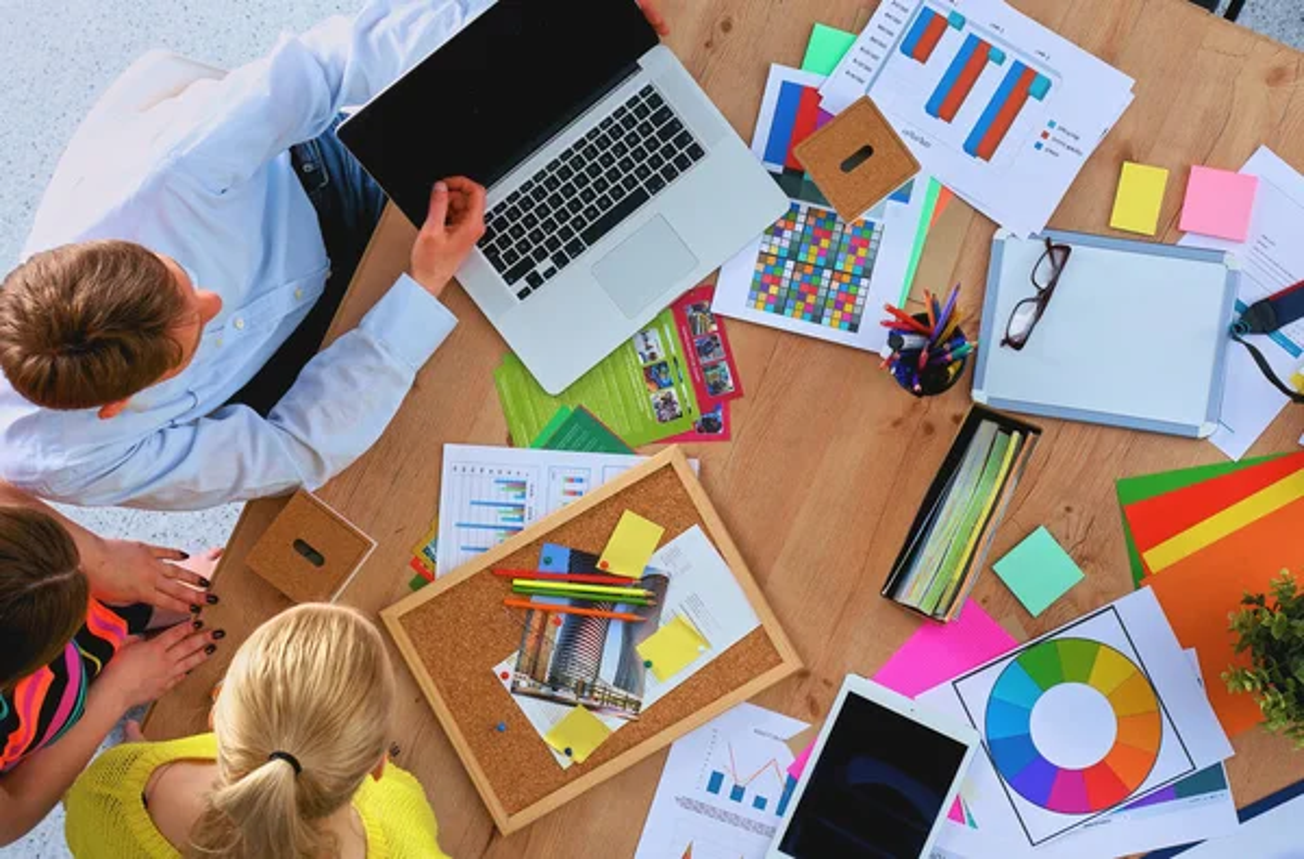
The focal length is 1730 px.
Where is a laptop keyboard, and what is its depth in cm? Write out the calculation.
Pixel: (587, 192)
Opposite edges: (494, 268), (676, 118)
Apparent size = sqrt((676 - 494)^2 + (268 - 118)^2) = 236 px
Real size ≈ 27.9 cm
Distance = focal length * real size / apparent size = 1730 * 27.9 / 236 = 204.5 cm
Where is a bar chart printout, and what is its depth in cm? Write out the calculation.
Pixel: (509, 494)
Opposite edges: (440, 520), (644, 457)
Apparent size = sqrt((644 - 440)^2 + (520 - 457)^2) = 214 px
Real size ≈ 25.4 cm
Distance = focal length * real size / apparent size = 1730 * 25.4 / 214 = 205.3 cm
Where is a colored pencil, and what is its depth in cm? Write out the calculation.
Pixel: (572, 609)
Opposite edges: (503, 601), (646, 618)
Apparent size = sqrt((646 - 503)^2 + (618 - 601)^2) = 144 px
Real size ≈ 17.0 cm
Distance = focal length * real size / apparent size = 1730 * 17.0 / 144 = 204.2 cm
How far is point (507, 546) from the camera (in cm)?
203.8
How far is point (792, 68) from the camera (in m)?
2.070
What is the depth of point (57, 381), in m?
1.796
